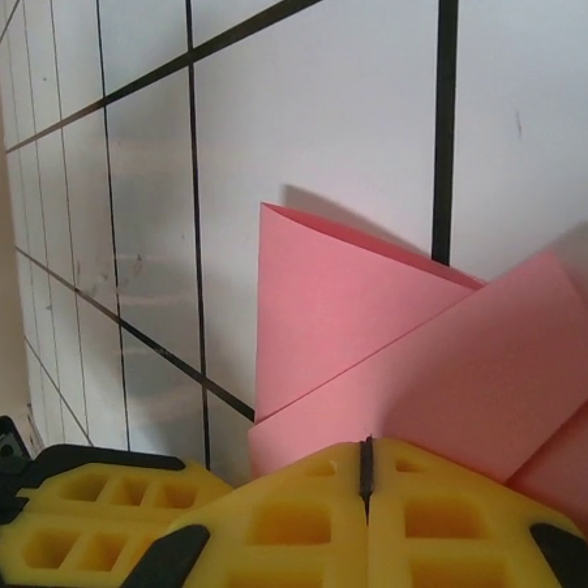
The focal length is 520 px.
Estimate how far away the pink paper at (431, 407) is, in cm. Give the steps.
Actual span ≈ 2.3 cm
Edge pixels: (392, 343), (466, 464)
Apparent span = sqrt((466 - 392)^2 + (464 - 343)^2) = 142 px
Distance = focal length * actual span / apparent span = 520 * 2.3 / 142 = 8.4 cm
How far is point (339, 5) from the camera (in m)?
0.097
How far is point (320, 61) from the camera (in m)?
0.103
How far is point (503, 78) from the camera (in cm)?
7.1
